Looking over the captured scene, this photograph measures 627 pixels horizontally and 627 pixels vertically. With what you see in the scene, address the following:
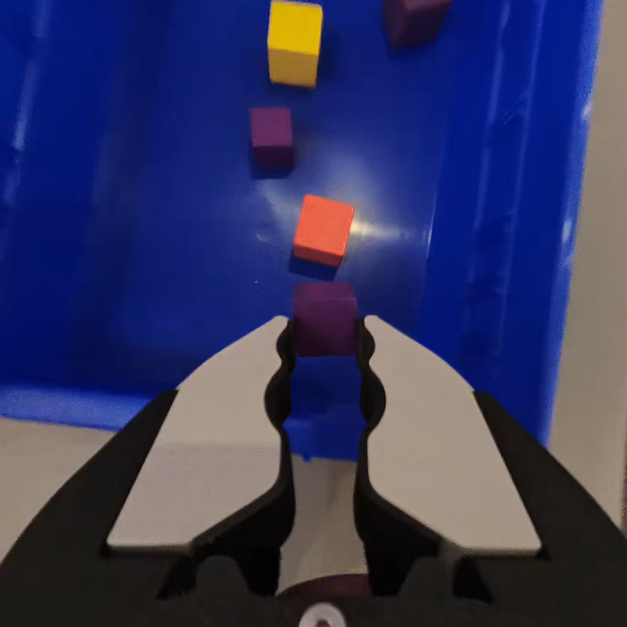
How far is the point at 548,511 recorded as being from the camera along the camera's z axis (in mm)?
63

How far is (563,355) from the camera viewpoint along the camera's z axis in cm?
22.7

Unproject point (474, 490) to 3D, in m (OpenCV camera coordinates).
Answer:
(0.029, 0.032, 0.067)

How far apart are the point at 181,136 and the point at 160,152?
14mm

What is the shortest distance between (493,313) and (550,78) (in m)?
0.086

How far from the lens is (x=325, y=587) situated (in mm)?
202

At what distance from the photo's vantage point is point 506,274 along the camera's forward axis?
0.153 m

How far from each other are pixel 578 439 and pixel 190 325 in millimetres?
229

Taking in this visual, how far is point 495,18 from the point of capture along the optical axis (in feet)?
0.665

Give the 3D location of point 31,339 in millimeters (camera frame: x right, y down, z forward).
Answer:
(-128, 14, 189)

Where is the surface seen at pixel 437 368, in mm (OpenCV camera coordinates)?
(32, 15, 100)

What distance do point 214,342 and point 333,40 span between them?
0.182m

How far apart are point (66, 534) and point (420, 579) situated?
5.5 centimetres

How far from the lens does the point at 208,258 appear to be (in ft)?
0.735

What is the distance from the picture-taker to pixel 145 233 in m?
0.224

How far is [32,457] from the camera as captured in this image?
0.686 feet

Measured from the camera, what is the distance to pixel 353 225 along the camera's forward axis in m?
0.230
